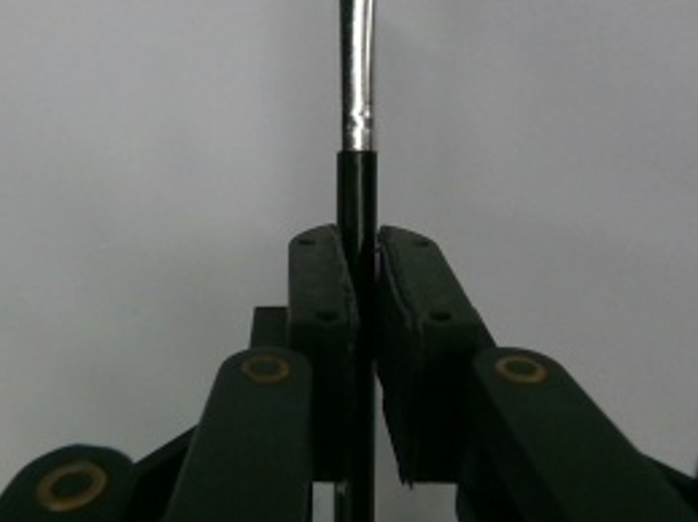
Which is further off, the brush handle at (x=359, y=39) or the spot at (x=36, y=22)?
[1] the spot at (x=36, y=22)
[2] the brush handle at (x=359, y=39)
[1]
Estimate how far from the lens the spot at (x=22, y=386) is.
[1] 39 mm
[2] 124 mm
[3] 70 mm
[2]
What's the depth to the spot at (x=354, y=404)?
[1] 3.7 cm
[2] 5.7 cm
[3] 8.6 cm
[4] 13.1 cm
[3]
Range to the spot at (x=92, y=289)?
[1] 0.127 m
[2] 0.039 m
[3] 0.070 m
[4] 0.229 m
[1]
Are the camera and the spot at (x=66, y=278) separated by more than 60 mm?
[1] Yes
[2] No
[1]
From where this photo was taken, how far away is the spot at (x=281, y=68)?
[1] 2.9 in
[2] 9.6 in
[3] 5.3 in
[3]
